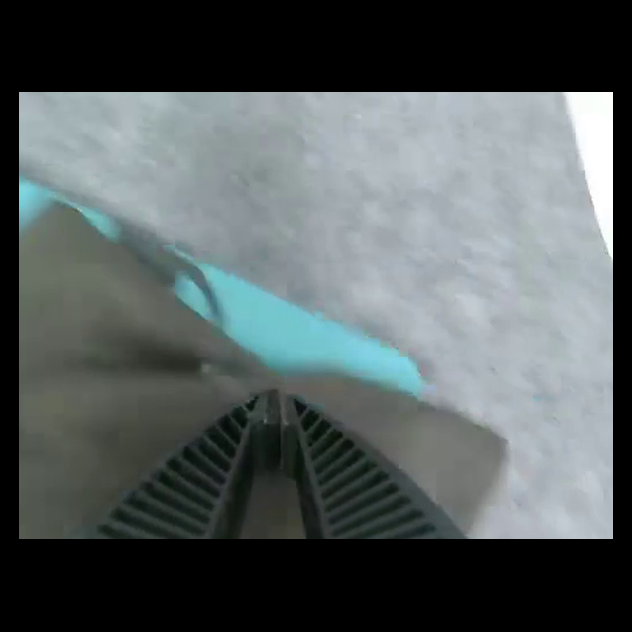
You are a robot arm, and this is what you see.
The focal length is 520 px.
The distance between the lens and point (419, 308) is 21.8 cm.
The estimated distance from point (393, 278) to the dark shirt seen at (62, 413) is 13.4 cm.
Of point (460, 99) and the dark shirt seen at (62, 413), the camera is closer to the dark shirt seen at (62, 413).
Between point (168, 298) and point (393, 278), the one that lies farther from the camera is point (393, 278).
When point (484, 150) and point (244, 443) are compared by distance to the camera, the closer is point (244, 443).
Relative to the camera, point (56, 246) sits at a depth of 12.9 cm.
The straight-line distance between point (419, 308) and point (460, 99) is 11.1 cm.
